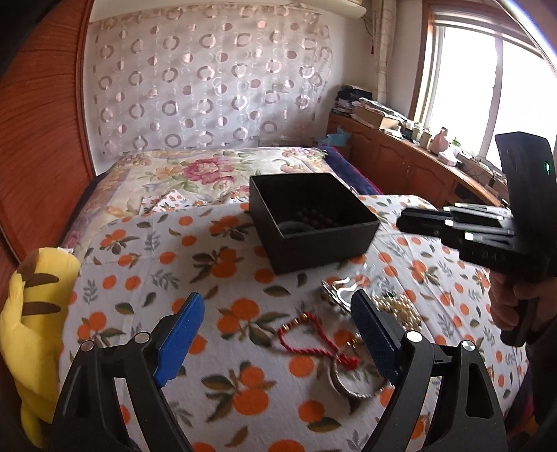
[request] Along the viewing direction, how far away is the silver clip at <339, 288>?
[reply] Estimated at 8.8 in.
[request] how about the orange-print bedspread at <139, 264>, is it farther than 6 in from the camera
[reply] Yes
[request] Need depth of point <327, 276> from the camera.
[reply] It's roughly 9.3 in from the lens.
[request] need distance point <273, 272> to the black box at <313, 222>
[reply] It comes to 3.8 in.
